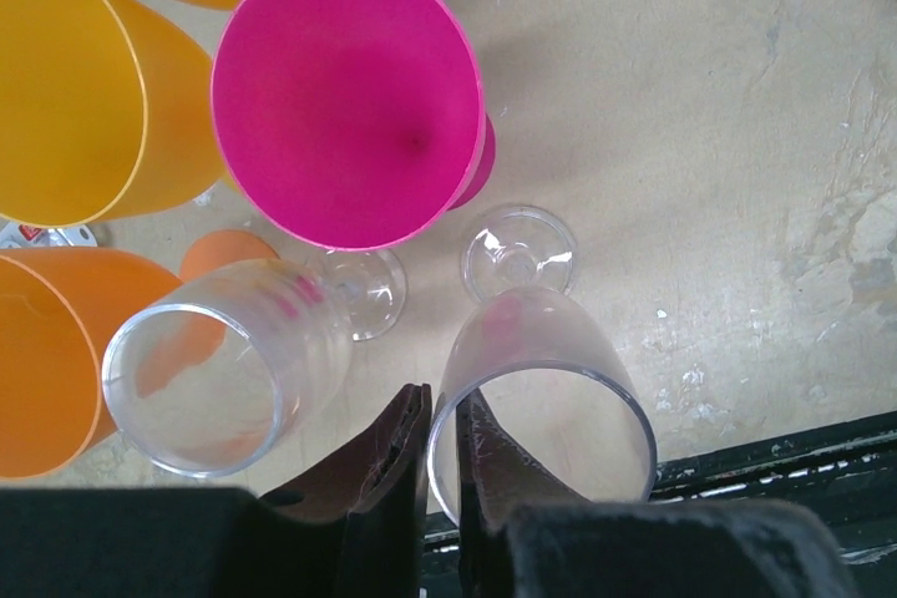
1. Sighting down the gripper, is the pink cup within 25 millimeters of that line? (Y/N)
N
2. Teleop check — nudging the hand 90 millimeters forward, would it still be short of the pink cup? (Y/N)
Y
